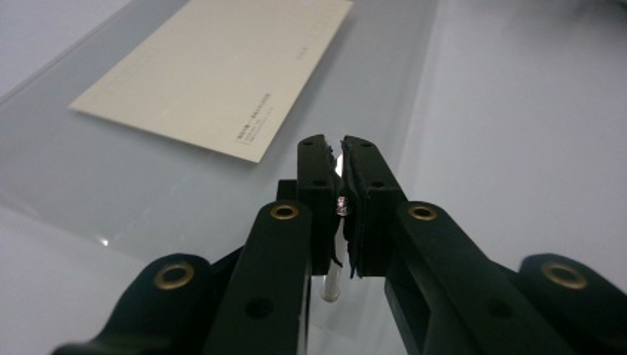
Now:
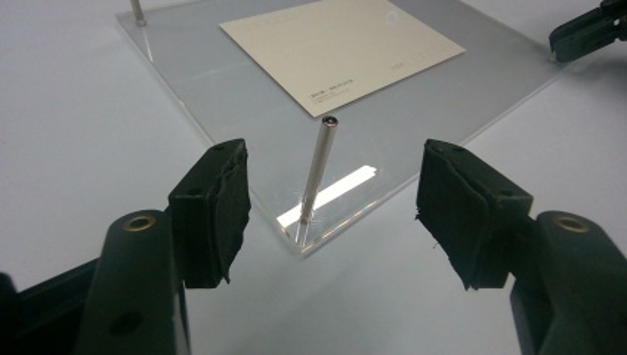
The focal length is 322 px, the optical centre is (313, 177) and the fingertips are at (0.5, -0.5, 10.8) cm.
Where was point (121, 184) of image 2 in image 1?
out of view
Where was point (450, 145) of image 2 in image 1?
[73, 348]
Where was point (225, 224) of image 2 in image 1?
out of view
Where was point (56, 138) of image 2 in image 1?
out of view
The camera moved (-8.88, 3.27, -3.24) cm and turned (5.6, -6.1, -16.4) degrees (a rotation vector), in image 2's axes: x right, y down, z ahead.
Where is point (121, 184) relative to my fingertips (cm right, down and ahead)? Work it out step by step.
In image 1: out of view, so can't triangulate
Estimated depth ≈ 17.0 cm
Right of the camera = (x - centre x) × depth / focal length = (121 - 313) × 17.0 / 322 = -10.1 cm
Down from the camera = (y - centre y) × depth / focal length = (184 - 177) × 17.0 / 322 = 0.4 cm
Offset = (right, down, depth) - fingertips = (-10.1, 0.4, 17.0) - (0.5, -0.5, 10.8) = (-10.6, 0.9, 6.2) cm
Between the fingers? no
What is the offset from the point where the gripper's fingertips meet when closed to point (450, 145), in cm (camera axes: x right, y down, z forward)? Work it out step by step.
In image 1: (73, 348)
Lens distortion: small
Corrected for the turn = (73, 348) rotated by (-5.6, 6.1, 16.4) degrees = (73, 305)
Parallax in x = 73 - 450 = -377 px
Pixels from centre = 73 - 313 = -240 px
Depth = (focal length × move right - pixels from centre × move ahead) / parallax = (322 × (-8.88) - (-240) × (-3.24)) / (-377) = (-2859.36 - 777.6) / (-377) = -3636.96 / (-377) = 9.6 cm
Right of the camera = (x - centre x) × depth / focal length = (450 - 313) × 9.6 / 322 = 4.1 cm
Down from the camera = (y - centre y) × depth / focal length = (145 - 177) × 9.6 / 322 = -1.0 cm
Offset = (right, down, depth) - fingertips = (4.1, -1.0, 9.6) - (0.5, -0.5, 10.8) = (3.6, -0.5, -1.2) cm
Between the fingers? maybe
